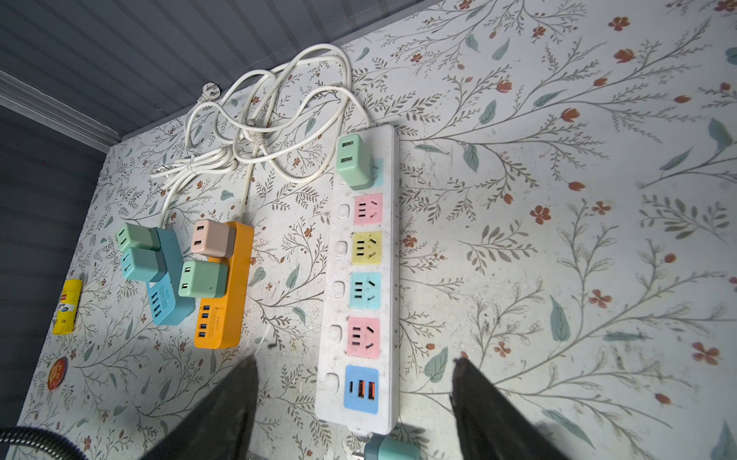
Suppose the image is mirrored top-to-bottom; is the white power strip at pixel 359,279 then positioned lower in it than the green plug at pixel 353,161?
Answer: no
When handing tools across in bottom-to-top image order, which of the white power strip at pixel 359,279 or the green plug at pixel 353,161 passes over first?
Answer: the white power strip
